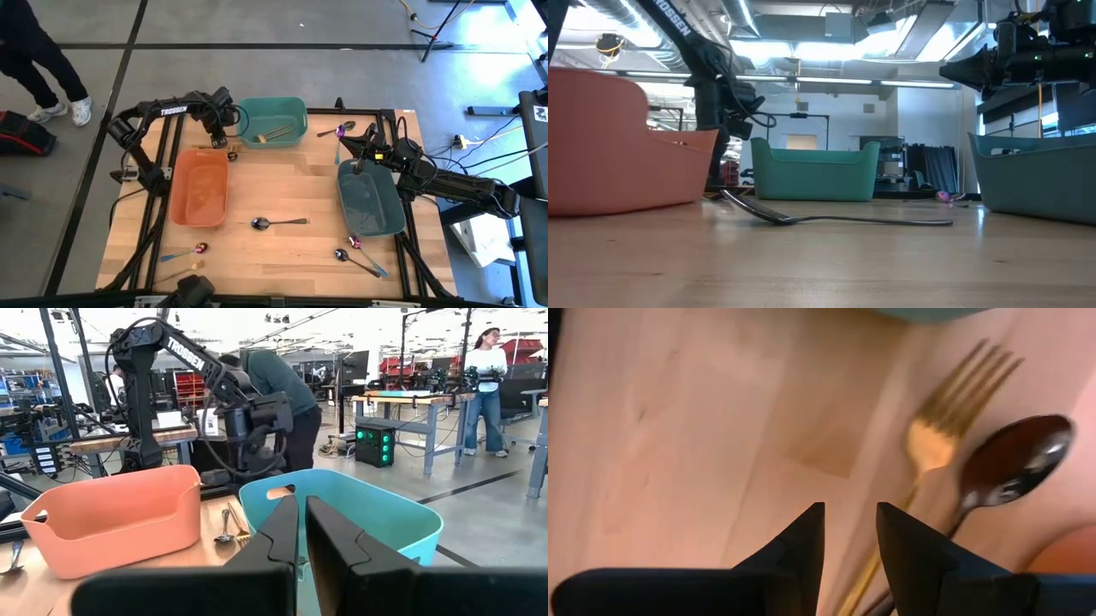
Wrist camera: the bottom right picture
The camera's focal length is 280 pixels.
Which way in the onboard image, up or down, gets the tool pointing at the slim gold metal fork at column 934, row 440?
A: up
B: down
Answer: A
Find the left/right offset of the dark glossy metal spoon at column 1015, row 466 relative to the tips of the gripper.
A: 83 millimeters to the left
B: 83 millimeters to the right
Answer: B
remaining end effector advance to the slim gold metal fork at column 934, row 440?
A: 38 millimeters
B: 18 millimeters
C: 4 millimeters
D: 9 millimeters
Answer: A
